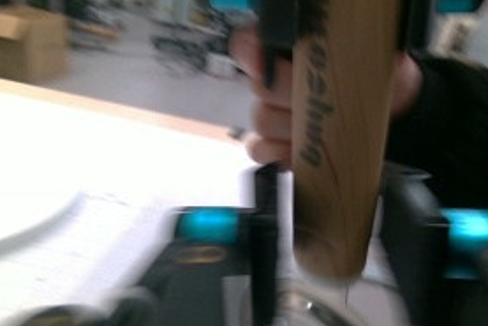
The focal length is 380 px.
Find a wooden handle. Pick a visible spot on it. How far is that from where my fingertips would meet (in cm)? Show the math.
Where the fingertips would meet: at (327, 201), depth ≈ 11.4 cm
Wooden handle: at (347, 48), depth ≈ 7.7 cm
Forward = object depth − fingertip depth = 7.7 − 11.4 = -3.7 cm
Right of the fingertips ≈ 0.1 cm
Down from the fingertips ≈ -3.3 cm
Straight-line distance = √(forward² + right² + down²) = √((-3.7)² + 0.1² + (-3.3)²) = 5.0 cm
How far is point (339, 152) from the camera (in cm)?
8.6
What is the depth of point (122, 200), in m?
0.374
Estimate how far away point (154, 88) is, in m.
2.747
